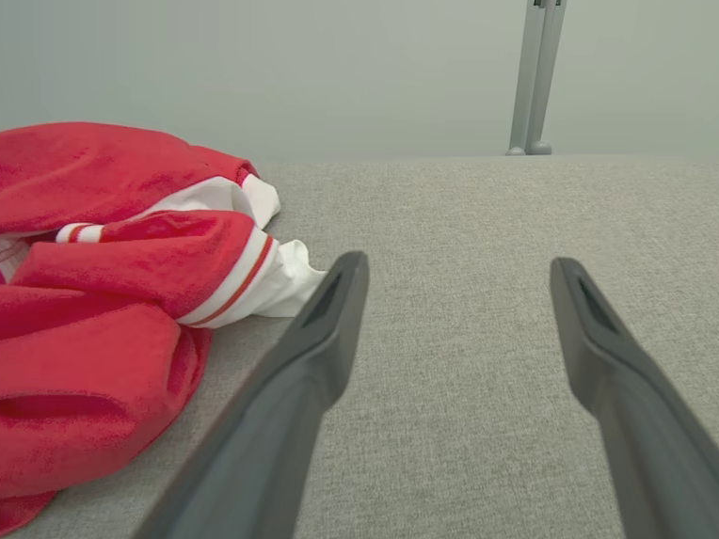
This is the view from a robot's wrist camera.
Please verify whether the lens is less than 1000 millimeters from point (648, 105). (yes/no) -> Yes.
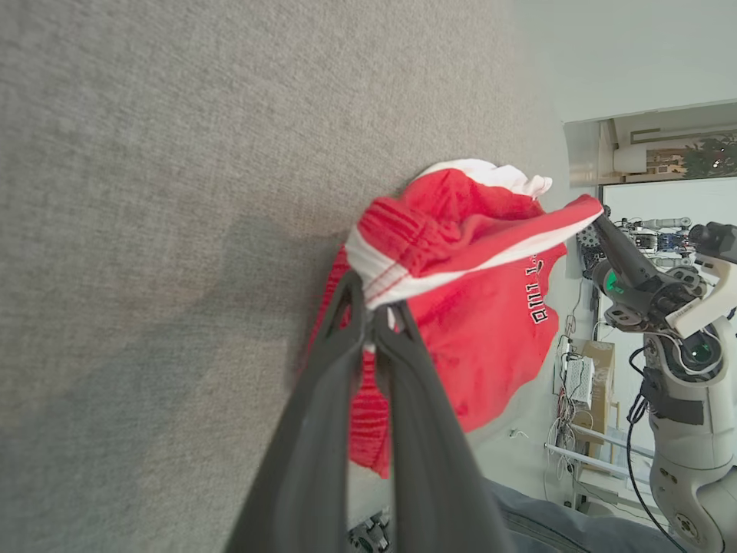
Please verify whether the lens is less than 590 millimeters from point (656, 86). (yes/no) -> No.
